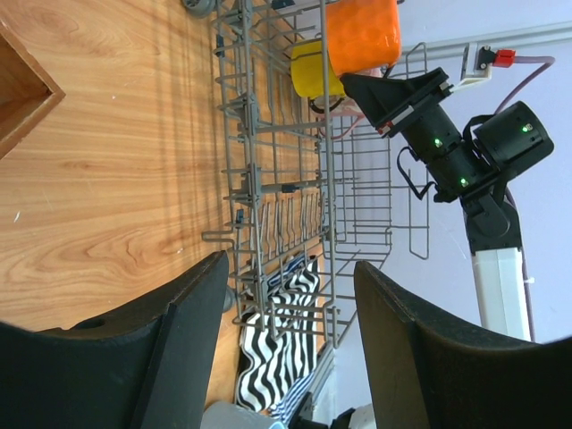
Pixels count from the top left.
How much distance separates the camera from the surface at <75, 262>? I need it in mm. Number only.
264

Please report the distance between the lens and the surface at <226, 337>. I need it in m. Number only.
0.466

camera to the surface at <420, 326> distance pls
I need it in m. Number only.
0.076

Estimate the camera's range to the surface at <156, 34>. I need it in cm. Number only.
33.8

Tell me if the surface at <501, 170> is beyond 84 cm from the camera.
No.

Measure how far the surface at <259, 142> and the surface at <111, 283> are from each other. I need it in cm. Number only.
29.4

